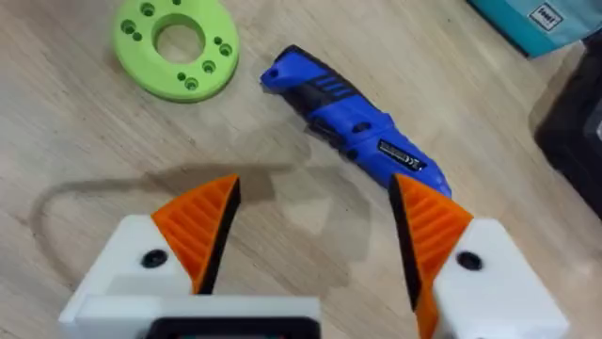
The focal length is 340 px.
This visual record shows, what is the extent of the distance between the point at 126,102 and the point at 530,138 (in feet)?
1.389

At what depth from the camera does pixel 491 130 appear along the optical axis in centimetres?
38.2

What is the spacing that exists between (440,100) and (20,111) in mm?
363

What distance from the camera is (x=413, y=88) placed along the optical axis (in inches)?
13.73

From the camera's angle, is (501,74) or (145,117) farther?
(501,74)

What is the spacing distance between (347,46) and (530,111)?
24.0 centimetres

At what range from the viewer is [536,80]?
1.326 ft

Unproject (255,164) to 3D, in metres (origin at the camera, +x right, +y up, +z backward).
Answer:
(-0.043, 0.000, -0.296)

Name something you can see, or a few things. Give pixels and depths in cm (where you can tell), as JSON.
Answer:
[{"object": "blue screwdriver", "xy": [347, 122], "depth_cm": 28.3}, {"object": "lime-green ring", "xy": [174, 46]}]

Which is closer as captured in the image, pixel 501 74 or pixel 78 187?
pixel 78 187

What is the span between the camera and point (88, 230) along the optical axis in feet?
0.837

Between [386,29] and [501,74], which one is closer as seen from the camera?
[386,29]

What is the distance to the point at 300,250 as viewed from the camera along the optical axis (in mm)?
309

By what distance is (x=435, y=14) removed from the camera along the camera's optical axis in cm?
35.9

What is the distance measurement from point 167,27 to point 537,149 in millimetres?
414

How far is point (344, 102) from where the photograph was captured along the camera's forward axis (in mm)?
282

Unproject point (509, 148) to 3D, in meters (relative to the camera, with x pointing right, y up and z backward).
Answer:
(0.232, 0.018, -0.390)

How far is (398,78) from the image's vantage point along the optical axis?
343 mm
